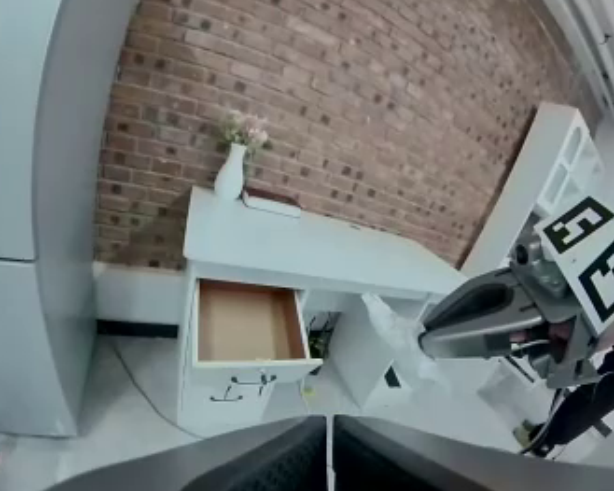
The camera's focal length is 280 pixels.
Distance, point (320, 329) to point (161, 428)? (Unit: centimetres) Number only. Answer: 103.9
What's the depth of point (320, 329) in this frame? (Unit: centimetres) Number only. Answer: 169.8
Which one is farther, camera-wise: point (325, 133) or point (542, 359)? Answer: point (325, 133)
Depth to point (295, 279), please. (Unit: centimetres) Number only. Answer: 80.0
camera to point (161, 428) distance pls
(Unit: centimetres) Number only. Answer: 94.7
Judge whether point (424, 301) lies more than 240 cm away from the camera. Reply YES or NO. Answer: NO
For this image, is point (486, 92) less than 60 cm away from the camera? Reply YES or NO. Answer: NO
